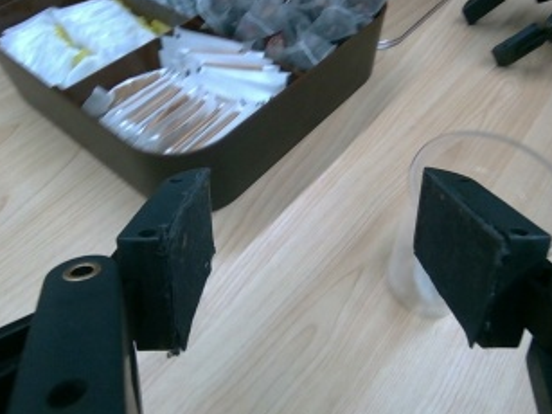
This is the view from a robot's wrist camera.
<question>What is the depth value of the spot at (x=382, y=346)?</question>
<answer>8.6 in</answer>
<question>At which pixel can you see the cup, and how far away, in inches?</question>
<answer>(x=542, y=189), 6.9 in</answer>
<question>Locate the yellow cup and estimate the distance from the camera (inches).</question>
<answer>can't see any yellow cup</answer>
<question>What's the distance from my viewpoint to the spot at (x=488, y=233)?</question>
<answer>3.1 in</answer>
